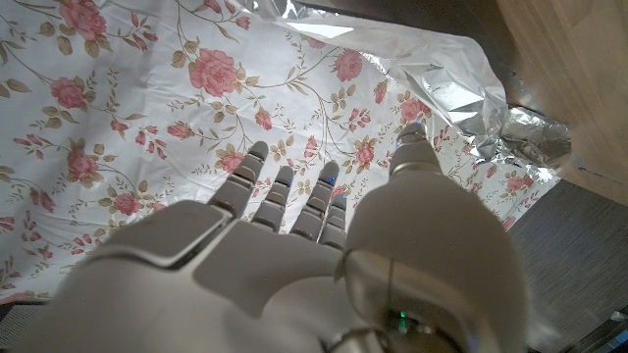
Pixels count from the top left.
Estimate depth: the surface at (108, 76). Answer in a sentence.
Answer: From the lens, the surface at (108, 76) is about 384 mm away.
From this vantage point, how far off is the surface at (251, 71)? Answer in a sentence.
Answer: The camera depth at the surface at (251, 71) is 433 mm.
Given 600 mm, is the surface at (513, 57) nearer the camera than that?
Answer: yes
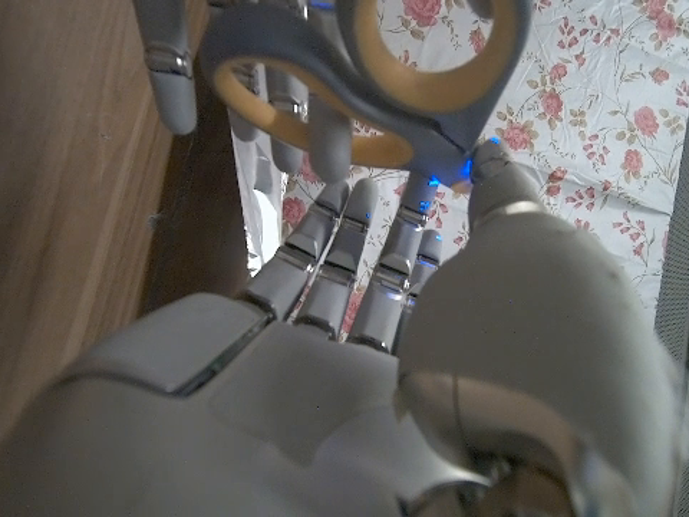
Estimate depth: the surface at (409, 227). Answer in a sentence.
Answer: From the lens, the surface at (409, 227) is about 139 mm away.
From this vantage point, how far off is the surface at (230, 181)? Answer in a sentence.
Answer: The camera depth at the surface at (230, 181) is 444 mm.
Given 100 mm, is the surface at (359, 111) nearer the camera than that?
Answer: yes
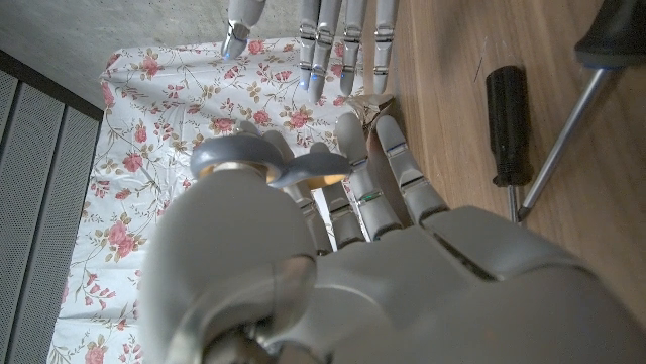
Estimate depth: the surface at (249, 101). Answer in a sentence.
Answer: From the lens, the surface at (249, 101) is about 774 mm away.
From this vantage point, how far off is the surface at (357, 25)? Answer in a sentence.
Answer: The camera depth at the surface at (357, 25) is 206 mm.
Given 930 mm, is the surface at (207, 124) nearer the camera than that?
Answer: yes
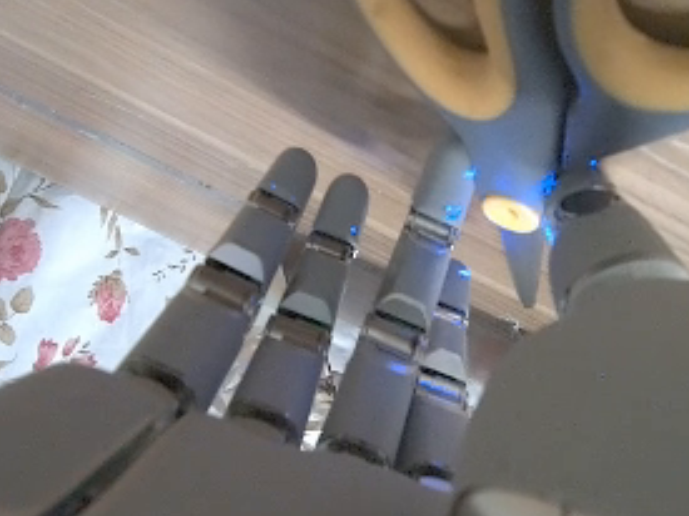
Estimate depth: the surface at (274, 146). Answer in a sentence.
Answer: From the lens, the surface at (274, 146) is about 152 mm away.
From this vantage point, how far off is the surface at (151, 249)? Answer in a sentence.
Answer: The camera depth at the surface at (151, 249) is 341 mm.
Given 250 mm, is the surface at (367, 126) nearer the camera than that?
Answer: yes
